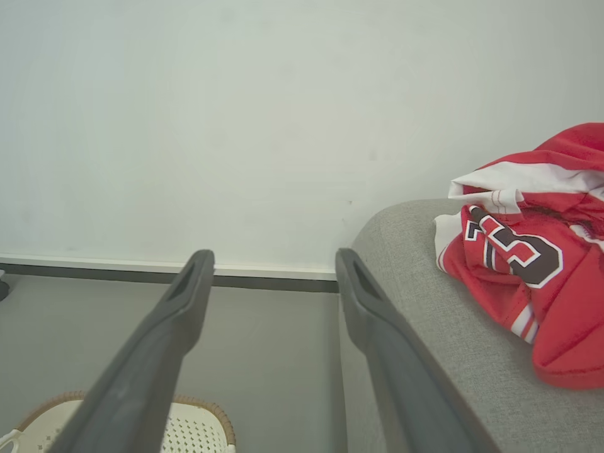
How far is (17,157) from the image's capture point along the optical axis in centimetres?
60.5

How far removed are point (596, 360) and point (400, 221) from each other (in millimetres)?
249

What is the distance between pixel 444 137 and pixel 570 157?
0.303 metres

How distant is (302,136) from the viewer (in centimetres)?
54.8

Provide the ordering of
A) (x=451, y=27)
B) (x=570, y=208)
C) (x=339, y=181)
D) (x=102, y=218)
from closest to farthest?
(x=570, y=208) < (x=451, y=27) < (x=339, y=181) < (x=102, y=218)

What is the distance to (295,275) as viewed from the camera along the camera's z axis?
69.4 cm

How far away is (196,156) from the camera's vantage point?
0.581 metres

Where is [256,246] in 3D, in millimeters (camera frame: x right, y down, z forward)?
(-103, 45, 677)

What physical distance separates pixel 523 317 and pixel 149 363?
0.849ft

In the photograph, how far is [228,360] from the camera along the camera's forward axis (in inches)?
23.22

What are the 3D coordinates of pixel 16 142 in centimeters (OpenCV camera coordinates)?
(-58.6, -17.4, 58.8)

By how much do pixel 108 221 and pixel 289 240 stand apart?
419 millimetres

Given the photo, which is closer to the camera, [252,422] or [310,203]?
[252,422]

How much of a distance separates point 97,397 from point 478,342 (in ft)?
0.886

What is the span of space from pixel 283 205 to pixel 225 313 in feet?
0.950

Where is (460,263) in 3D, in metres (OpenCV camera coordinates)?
(0.145, 0.034, 0.283)

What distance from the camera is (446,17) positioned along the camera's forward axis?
1.467 ft

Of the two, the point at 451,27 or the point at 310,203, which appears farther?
the point at 310,203

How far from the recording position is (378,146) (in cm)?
54.9

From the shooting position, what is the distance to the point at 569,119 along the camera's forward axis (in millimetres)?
501

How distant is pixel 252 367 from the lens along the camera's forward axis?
577mm

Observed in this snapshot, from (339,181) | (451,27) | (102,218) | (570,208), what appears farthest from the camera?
(102,218)

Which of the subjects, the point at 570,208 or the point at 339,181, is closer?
the point at 570,208
